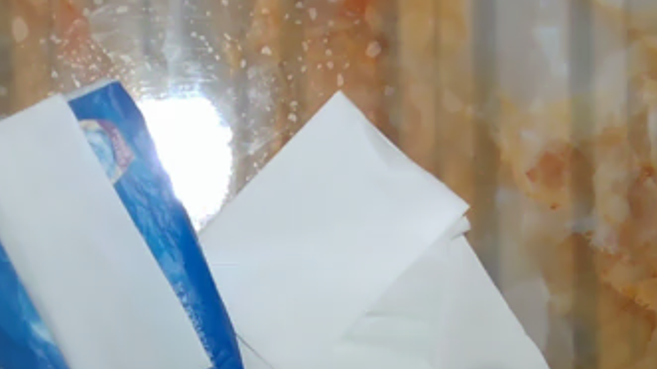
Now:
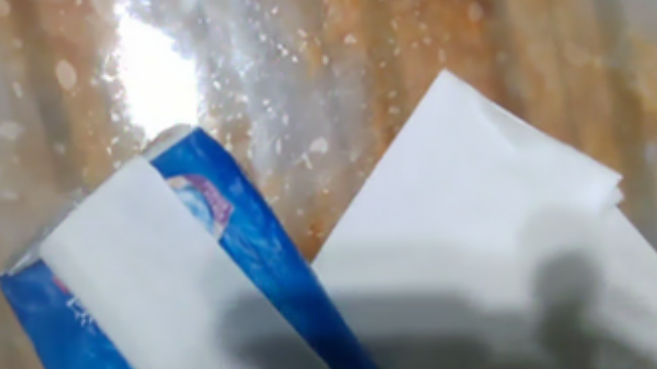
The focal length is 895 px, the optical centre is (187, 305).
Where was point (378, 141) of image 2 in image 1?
[275, 141]
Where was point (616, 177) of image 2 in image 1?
[465, 206]
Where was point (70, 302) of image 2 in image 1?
out of view
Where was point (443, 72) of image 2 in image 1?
[338, 93]
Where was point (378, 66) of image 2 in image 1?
[285, 78]
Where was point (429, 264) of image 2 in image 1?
[300, 255]
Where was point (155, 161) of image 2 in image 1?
[73, 102]
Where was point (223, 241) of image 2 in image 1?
[119, 183]
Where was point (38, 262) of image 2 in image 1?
out of view
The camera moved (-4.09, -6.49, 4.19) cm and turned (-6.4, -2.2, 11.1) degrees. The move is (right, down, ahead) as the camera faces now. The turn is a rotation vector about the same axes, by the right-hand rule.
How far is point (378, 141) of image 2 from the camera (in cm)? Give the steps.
Same point in image 1: (275, 141)
Lens distortion: small
Corrected for the turn = (275, 141) rotated by (6.4, 2.2, -11.1) degrees = (268, 17)
Disparity in y = 17 − 141 = -124 px
Pixels from centre = 17 − 305 = -288 px
Depth = (focal length × move down − pixels from centre × move ahead) / disparity = (895 × (-6.49) − (-288) × 4.19) / (-124) = (-5808.55 − (-1206.72)) / (-124) = -4601.83 / (-124) = 37.1 cm
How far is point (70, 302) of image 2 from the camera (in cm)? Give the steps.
Same point in image 1: out of view, so can't triangulate
Depth ≈ 34.1 cm
